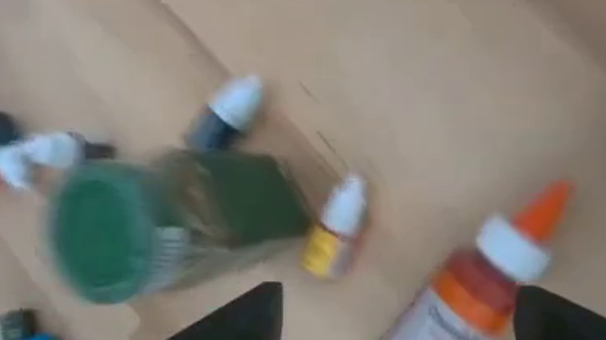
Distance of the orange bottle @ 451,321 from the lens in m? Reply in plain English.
0.187 m, roughly.
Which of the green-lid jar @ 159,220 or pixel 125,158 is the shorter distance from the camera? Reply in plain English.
That's the green-lid jar @ 159,220.
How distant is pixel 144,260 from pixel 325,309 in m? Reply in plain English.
Around 0.113 m, point to point.
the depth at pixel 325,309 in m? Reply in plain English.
I'd estimate 0.244 m.
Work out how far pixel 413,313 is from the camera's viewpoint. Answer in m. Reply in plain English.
It's roughly 0.199 m from the lens.
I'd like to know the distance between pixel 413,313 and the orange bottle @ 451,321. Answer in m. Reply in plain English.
The distance is about 0.017 m.
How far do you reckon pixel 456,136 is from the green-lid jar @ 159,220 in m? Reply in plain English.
It comes to 0.128 m.
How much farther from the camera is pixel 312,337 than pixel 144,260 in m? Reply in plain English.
0.092 m.
